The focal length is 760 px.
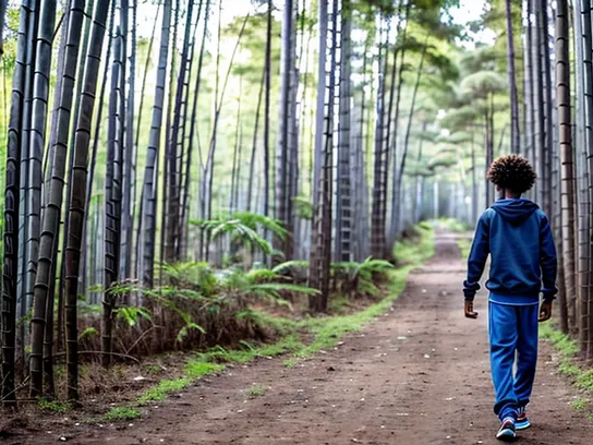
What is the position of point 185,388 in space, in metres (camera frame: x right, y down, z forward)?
(-0.75, 1.13, 5.21)

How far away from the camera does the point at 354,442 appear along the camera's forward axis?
3.58 m

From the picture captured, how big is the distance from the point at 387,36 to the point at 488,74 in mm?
4743

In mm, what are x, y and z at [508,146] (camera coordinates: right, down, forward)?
(8702, -3112, 30695)

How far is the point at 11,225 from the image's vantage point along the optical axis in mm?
4244

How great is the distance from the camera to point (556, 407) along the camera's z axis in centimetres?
452

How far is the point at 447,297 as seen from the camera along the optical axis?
13071 millimetres

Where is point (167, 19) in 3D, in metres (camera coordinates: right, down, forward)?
(-1.19, -1.87, 7.06)

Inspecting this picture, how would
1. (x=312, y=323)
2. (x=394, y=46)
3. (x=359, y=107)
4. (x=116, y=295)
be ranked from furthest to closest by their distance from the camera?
(x=359, y=107)
(x=394, y=46)
(x=312, y=323)
(x=116, y=295)

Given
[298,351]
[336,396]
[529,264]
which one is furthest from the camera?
[298,351]

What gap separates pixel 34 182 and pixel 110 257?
1551mm

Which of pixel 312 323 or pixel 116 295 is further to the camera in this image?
pixel 312 323

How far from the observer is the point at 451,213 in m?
55.0

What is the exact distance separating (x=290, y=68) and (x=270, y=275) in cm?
339

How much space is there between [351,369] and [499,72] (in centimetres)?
1426

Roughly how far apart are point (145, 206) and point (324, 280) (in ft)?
11.7

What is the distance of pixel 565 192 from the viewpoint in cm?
643

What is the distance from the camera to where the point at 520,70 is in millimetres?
16504

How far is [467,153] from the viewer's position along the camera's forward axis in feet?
102

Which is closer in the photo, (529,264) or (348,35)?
(529,264)

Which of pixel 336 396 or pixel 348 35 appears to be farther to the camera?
pixel 348 35

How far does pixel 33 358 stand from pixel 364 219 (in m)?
13.2

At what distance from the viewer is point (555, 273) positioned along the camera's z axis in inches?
154
